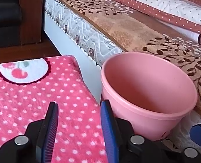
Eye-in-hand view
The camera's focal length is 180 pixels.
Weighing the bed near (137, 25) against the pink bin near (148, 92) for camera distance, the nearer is the pink bin.
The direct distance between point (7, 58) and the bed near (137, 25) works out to 97.8 centimetres.
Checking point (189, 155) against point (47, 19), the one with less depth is point (189, 155).
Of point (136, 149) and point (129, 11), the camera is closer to point (136, 149).
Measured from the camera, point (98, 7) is 83.9 centimetres away.
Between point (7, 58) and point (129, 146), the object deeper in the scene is point (7, 58).
